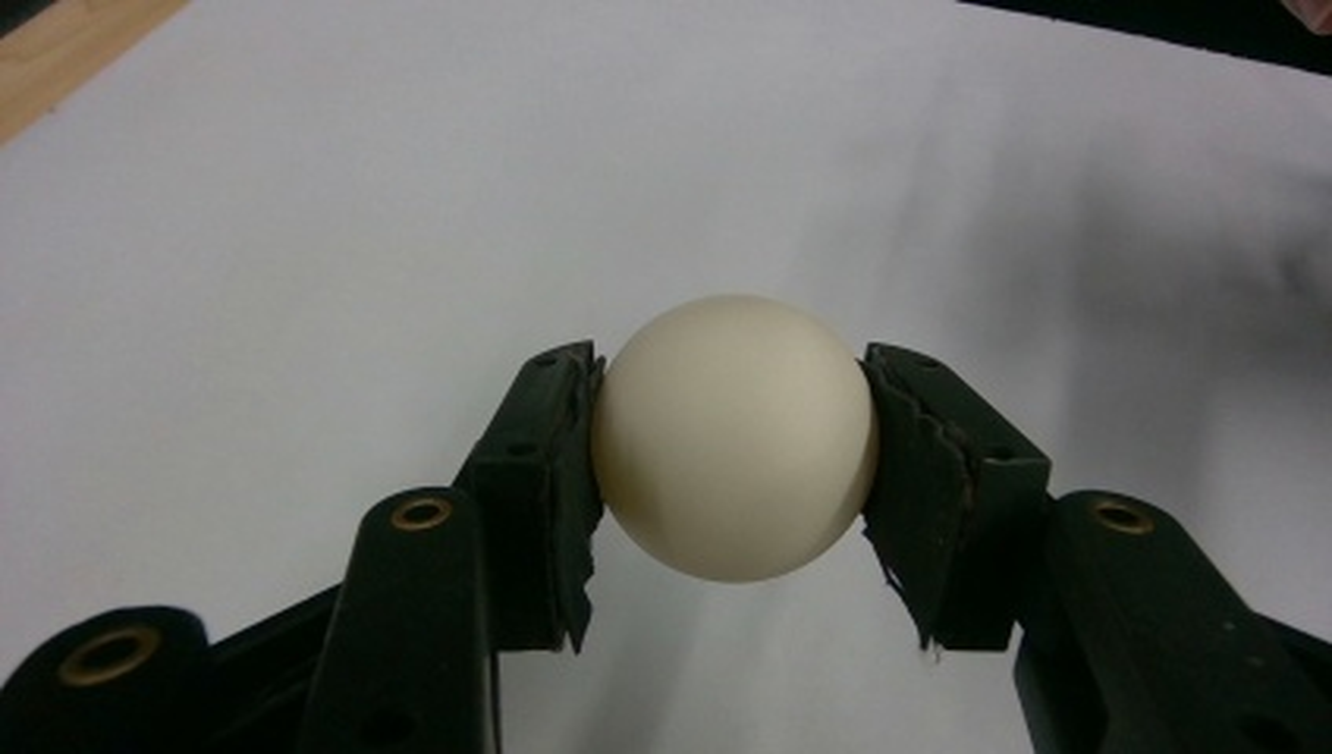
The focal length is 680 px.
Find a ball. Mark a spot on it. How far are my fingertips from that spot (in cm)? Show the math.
Where the fingertips would meet: at (723, 422), depth ≈ 11.4 cm
Ball: at (733, 413), depth ≈ 7.2 cm
Forward = object depth - fingertip depth = 7.2 - 11.4 = -4.2 cm
Right of the fingertips ≈ -0.3 cm
Down from the fingertips ≈ -0.4 cm
Straight-line distance = √(forward² + right² + down²) = √((-4.2)² + (-0.3)² + (-0.4)²) = 4.2 cm
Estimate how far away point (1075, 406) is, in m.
0.20
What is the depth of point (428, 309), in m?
0.22
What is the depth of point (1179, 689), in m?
0.05
